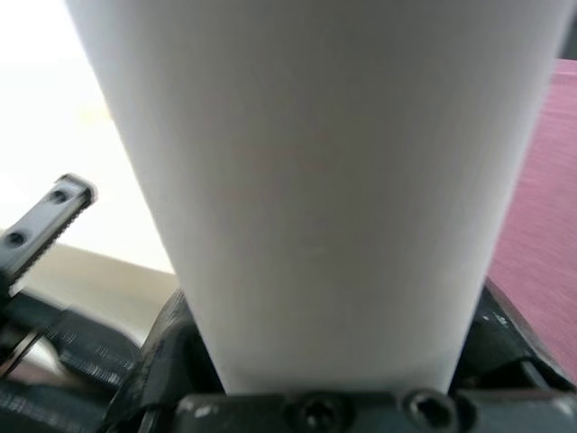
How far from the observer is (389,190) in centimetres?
4.7

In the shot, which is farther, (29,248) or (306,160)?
(29,248)

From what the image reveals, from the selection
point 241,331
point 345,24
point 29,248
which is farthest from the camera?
point 29,248

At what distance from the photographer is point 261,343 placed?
0.07 m

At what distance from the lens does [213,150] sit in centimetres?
4.7

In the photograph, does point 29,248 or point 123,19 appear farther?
point 29,248

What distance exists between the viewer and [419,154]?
1.79 inches

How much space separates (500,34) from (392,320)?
43 millimetres

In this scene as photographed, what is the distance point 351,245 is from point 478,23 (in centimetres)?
3.0

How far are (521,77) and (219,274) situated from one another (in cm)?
5.0

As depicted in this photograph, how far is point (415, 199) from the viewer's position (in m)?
0.05

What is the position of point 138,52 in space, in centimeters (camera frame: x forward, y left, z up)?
(4.3, 1.8, 1.9)

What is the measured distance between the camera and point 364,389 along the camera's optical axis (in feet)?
0.21

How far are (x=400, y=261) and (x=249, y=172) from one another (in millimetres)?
26

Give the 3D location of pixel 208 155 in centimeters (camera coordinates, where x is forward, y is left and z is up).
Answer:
(4.8, 1.0, 0.7)

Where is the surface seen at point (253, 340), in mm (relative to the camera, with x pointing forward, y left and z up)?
(65, 6, -23)

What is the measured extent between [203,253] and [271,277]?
0.01 metres

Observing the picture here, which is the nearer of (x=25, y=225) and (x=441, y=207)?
(x=441, y=207)

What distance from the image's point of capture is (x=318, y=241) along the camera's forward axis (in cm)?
5.1

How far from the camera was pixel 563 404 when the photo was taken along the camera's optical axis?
0.06m

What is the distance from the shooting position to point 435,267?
0.184 feet

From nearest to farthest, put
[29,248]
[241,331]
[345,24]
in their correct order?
[345,24] < [241,331] < [29,248]
